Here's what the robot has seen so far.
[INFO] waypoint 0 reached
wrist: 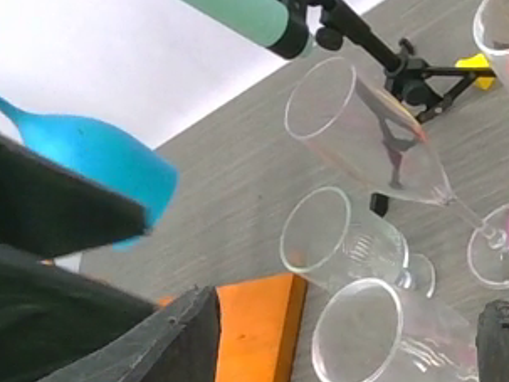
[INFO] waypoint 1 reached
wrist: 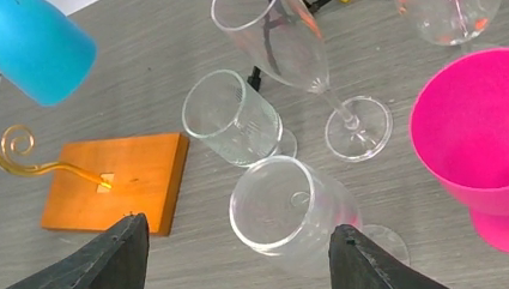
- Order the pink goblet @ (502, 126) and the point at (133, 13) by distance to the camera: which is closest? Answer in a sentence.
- Between the pink goblet @ (502, 126) and the point at (133, 13), the one that comes first in depth is the pink goblet @ (502, 126).
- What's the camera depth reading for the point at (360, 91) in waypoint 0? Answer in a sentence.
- The depth at the point at (360, 91) in waypoint 0 is 15.6 inches.
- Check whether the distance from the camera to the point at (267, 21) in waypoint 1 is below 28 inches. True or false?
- true
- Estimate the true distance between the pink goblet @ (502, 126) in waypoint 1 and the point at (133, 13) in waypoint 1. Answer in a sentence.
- The Euclidean distance from the pink goblet @ (502, 126) in waypoint 1 to the point at (133, 13) in waypoint 1 measures 23.3 inches.
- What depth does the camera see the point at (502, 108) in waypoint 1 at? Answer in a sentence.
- The range from the camera to the point at (502, 108) in waypoint 1 is 12.6 inches.
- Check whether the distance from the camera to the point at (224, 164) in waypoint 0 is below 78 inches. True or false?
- true
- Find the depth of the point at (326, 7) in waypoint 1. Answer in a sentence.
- The point at (326, 7) in waypoint 1 is at a depth of 23.2 inches.
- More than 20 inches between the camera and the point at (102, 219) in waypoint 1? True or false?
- true
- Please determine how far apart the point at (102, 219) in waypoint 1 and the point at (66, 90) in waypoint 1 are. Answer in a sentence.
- The actual distance between the point at (102, 219) in waypoint 1 and the point at (66, 90) in waypoint 1 is close to 7.7 inches.
